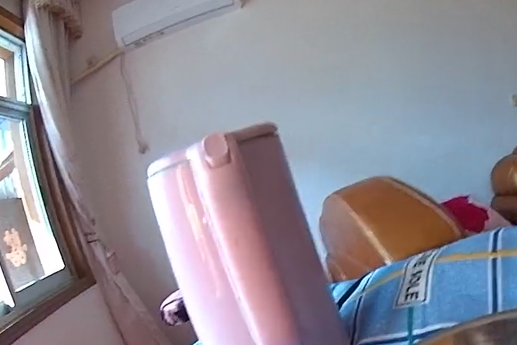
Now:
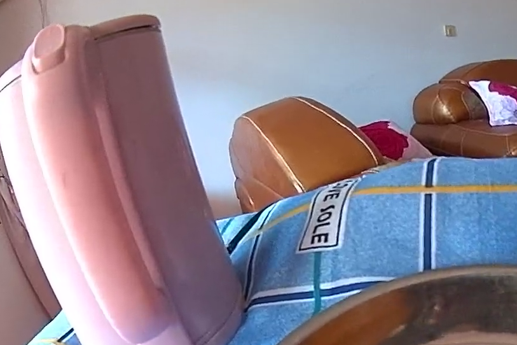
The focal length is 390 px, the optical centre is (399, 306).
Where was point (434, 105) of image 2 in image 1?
[510, 177]
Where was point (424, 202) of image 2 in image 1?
[491, 264]
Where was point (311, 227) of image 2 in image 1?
[405, 288]
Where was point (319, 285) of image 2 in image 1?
[412, 331]
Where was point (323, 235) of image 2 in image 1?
[415, 293]
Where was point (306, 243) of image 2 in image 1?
[401, 300]
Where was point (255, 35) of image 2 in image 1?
[335, 117]
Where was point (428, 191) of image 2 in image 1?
[494, 255]
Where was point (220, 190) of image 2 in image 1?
hidden
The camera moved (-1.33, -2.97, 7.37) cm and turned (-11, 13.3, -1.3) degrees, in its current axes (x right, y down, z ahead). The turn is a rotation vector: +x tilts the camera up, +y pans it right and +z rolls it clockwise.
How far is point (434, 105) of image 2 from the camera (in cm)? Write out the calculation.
In image 1: (510, 177)
Lens distortion: too large to triangulate
Depth ≈ 220.7 cm
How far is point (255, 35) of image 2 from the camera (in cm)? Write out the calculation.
In image 1: (335, 117)
Lens distortion: too large to triangulate
Depth ≈ 170.3 cm
